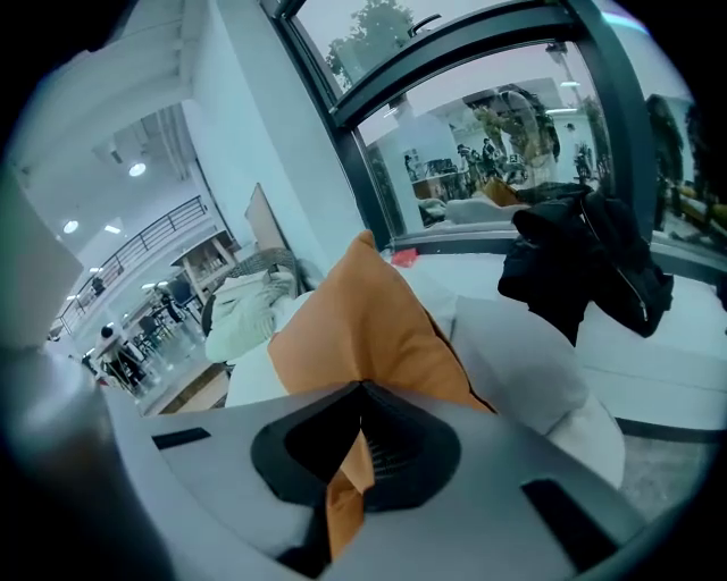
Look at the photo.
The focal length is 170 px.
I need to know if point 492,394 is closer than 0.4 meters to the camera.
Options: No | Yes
Yes

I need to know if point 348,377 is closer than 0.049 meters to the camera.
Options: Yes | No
No

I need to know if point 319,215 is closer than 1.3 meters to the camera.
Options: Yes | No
Yes

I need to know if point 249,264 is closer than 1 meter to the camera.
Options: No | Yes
Yes

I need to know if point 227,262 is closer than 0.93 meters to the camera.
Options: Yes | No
No

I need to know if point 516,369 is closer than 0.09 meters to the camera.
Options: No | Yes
No

